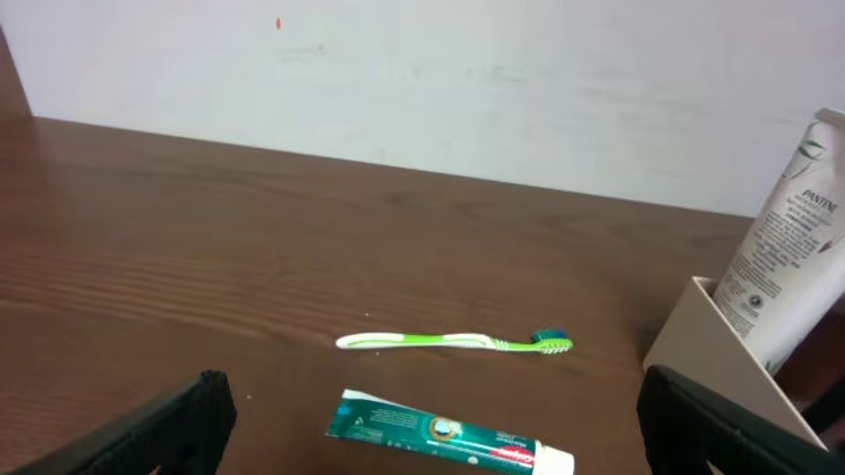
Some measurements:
**The teal toothpaste tube: lateral and vertical shift needed to align the TCP? I need it in cm.**
left: 3.1, down: 14.2

**How far should I advance the hand so its fingertips are level with the green toothbrush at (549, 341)? I need it in cm. Digits only.**
20.7

**How much farther forward along the tool axis is the teal toothpaste tube than the fingertips? I need it in cm. Digits only.**
11.4

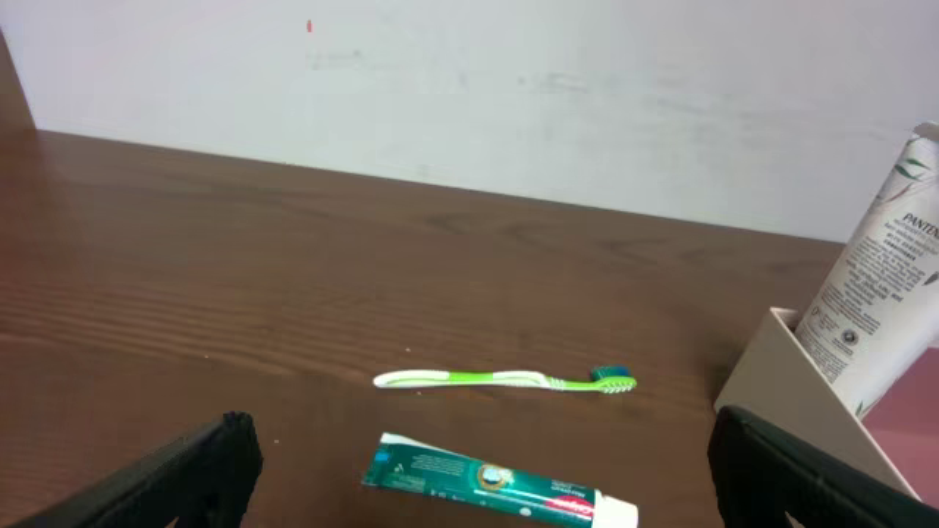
**The tube at (415, 468): lateral and vertical shift needed to align the TCP? I need it in cm.**
left: 3.1, down: 14.2

**How far should I advance the hand so its fingertips are level with the green toothbrush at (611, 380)? I need it in cm. Digits only.**
20.6

**How much farther forward along the tool axis is the tube at (415, 468) than the fingertips? I need it in cm. Digits only.**
11.4

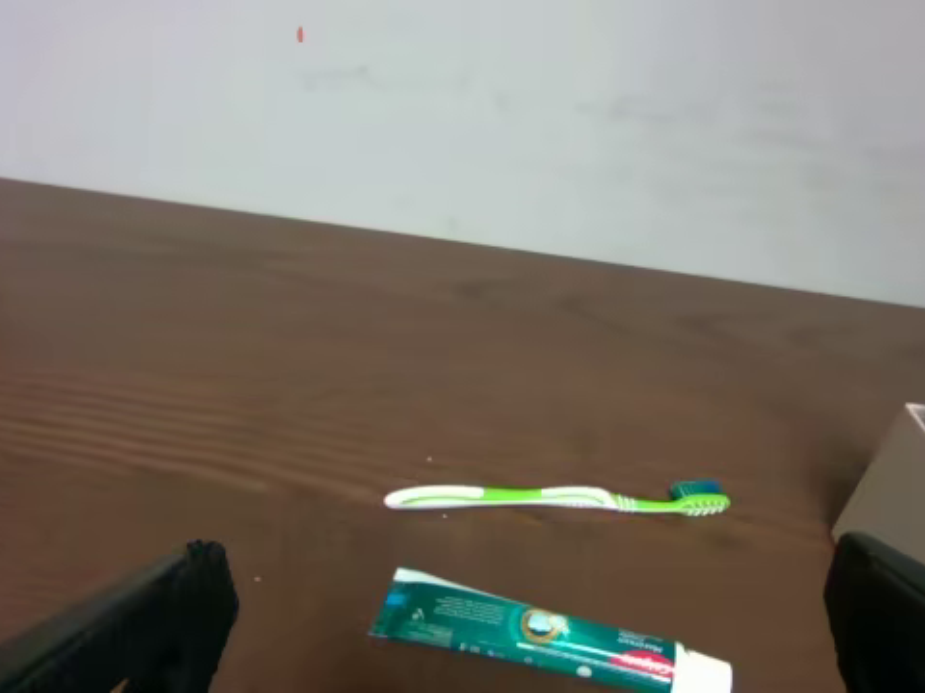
**How far should I advance the hand so its fingertips are level with the green toothbrush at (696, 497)? I need it in cm. Digits only.**
20.7

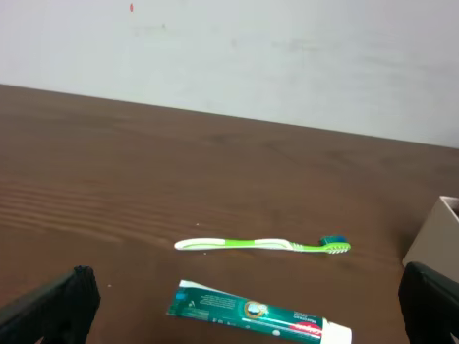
**How far should I advance the hand so its fingertips are level with the green toothbrush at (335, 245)? I need it in cm. Digits only.**
20.6

